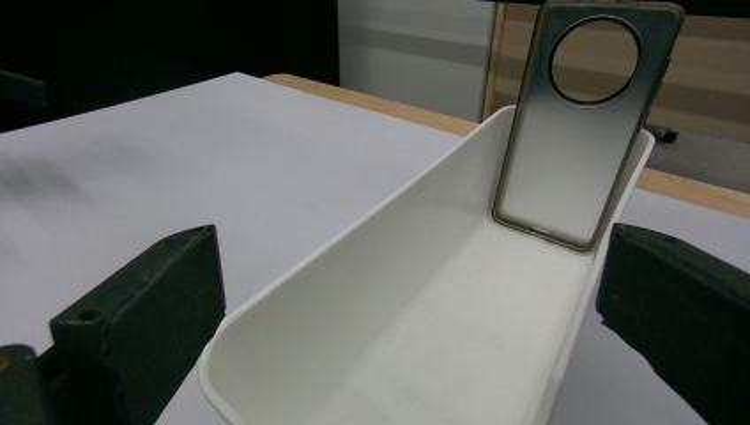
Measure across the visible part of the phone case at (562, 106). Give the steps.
Physical size: about 7.9 cm
Endpoints: (521, 92), (638, 132)
Size in pixels = sqrt((638 - 521)^2 + (132 - 92)^2) = 124 px
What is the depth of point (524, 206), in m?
0.312
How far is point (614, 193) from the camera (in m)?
0.272
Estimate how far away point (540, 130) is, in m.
0.283
